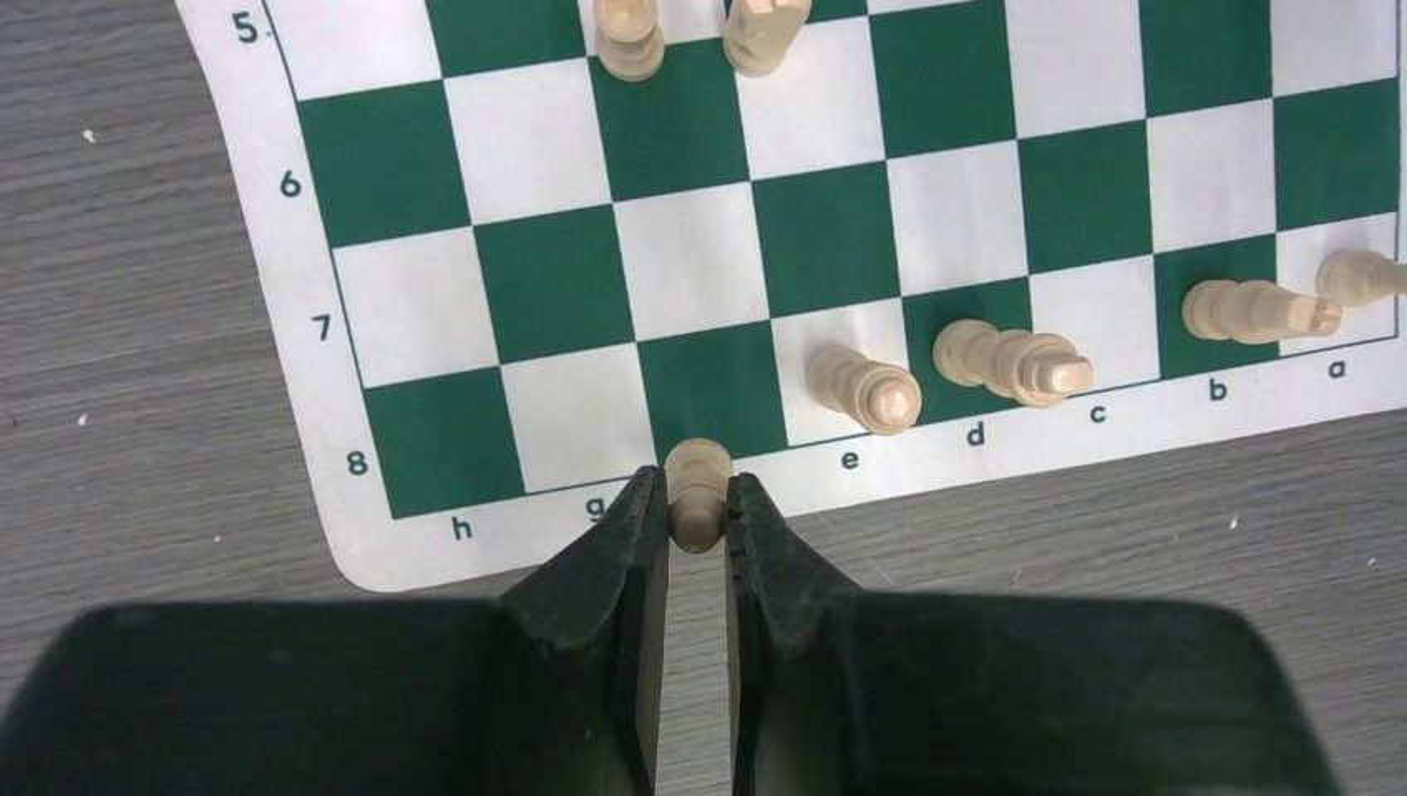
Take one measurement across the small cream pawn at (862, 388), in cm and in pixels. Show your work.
Actual size ≈ 1.3 cm
Endpoints: (850, 415), (876, 362)
Size in the image = sqrt((876 - 850)^2 + (415 - 362)^2) = 59 px
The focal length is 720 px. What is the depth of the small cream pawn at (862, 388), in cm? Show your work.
Distance = focal length * actual size / size in the image = 720 * 1.3 / 59 = 15.9 cm
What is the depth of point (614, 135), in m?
0.185
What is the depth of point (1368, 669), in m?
0.230
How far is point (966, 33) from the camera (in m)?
0.188
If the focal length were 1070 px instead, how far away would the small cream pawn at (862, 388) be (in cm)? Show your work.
Distance = focal length * actual size / size in the image = 1070 * 1.3 / 59 = 23.6 cm
